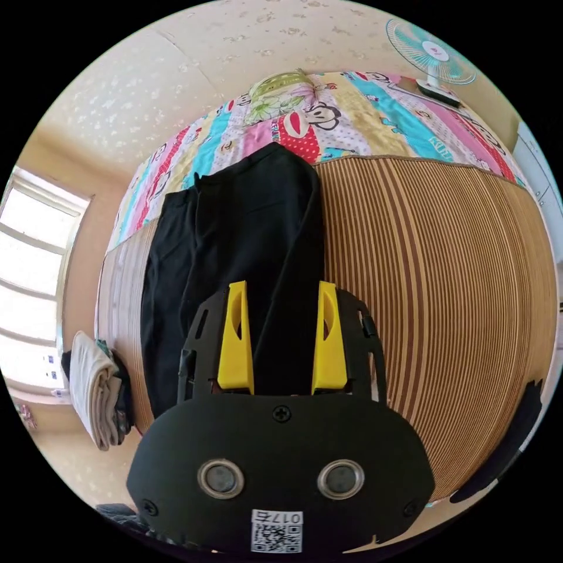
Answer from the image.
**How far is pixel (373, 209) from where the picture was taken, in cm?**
21.4 cm.

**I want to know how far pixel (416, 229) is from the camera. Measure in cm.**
18.8 cm.

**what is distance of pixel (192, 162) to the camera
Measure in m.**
0.440 m.

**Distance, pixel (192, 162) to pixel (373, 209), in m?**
0.615 m.

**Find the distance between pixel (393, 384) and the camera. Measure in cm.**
16.9 cm.

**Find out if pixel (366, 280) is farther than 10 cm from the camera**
Yes.

